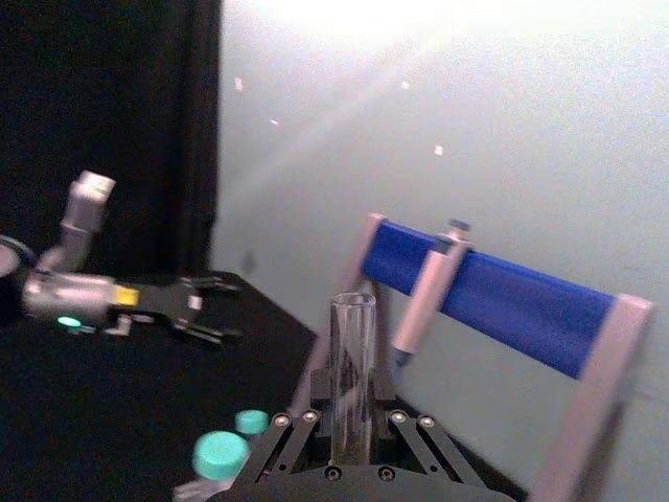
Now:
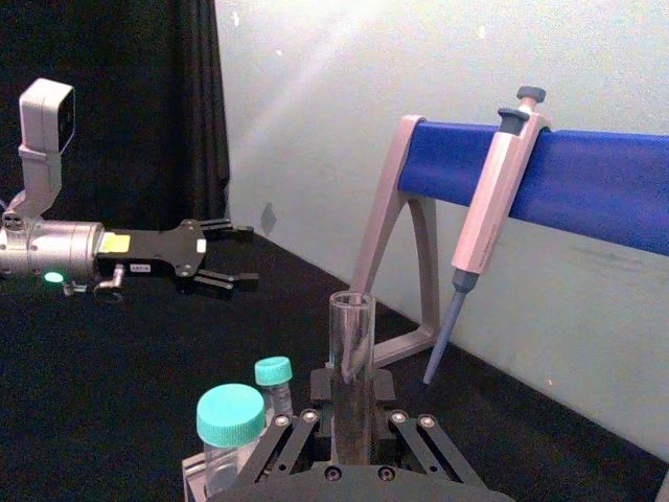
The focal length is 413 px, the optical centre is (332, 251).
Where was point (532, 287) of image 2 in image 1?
[463, 357]
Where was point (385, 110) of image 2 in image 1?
[359, 192]
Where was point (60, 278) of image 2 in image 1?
[75, 323]
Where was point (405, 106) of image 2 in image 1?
[375, 192]
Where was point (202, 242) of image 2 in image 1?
[196, 299]
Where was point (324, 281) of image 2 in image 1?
[298, 330]
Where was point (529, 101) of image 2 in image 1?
[457, 230]
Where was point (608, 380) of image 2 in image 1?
[514, 439]
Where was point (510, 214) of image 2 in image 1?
[441, 310]
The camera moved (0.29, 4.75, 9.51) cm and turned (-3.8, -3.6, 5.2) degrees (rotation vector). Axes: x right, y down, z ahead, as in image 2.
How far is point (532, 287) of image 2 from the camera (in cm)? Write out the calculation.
Match in image 1: (463, 357)
Lens distortion: small
With the camera's turn undone = (463, 357) rotated by (3.8, 3.6, -5.2) degrees = (498, 317)
Shift in x = 498 - 532 = -34 px
Pixels from centre = 498 - 332 = 166 px
Depth = (focal length * move right - pixels from centre * move ahead) / shift = (413 * 0.29 - 166 * 9.51) / (-34) = (119.77 - 1578.66) / (-34) = -1458.89 / (-34) = 42.9 cm
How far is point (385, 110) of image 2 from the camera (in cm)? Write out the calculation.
Match in image 1: (359, 192)
Lens distortion: small
With the camera's turn undone = (359, 192) rotated by (3.8, 3.6, -5.2) degrees = (379, 160)
Shift in y = 160 - 110 = 50 px
Pixels from centre = 160 - 251 = -91 px
Depth = (focal length * move down - pixels from centre * move ahead) / shift = (413 * 4.75 - (-91) * 9.51) / 50 = (1961.75 - (-865.41)) / 50 = 2827.16 / 50 = 56.5 cm
